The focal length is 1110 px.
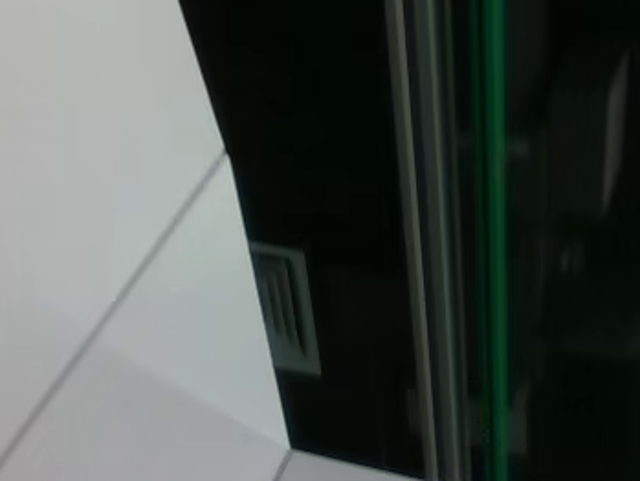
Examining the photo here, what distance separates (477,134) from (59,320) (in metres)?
1.915

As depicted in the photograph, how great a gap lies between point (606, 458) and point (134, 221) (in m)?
2.776

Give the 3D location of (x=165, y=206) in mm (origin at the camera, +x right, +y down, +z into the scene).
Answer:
(-114, -25, 842)

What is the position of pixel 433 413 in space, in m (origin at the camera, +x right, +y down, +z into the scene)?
(0.308, 0.472, 3.009)

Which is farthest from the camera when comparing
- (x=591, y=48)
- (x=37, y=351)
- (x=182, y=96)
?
(x=591, y=48)

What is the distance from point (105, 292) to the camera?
0.779 m

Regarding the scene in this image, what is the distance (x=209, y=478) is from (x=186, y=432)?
7.5 cm

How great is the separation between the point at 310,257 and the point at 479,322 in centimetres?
48.1

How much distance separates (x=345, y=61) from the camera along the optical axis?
2548mm

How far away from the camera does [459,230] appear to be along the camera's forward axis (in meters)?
2.731

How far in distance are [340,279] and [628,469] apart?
3.621 feet

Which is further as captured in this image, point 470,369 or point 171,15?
point 470,369

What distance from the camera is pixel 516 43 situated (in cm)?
247.4

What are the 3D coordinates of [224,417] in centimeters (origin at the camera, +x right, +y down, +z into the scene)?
(-8.4, 15.7, 98.9)

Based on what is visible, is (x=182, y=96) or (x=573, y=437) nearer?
(x=182, y=96)

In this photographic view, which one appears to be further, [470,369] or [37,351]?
[470,369]

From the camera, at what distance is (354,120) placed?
8.658 ft

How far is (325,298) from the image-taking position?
120.41 inches

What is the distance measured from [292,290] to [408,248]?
482 mm

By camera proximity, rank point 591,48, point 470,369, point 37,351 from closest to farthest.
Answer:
point 37,351 < point 591,48 < point 470,369

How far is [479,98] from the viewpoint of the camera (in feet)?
8.173

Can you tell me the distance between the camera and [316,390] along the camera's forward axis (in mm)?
3317

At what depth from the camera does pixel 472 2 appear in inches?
93.55
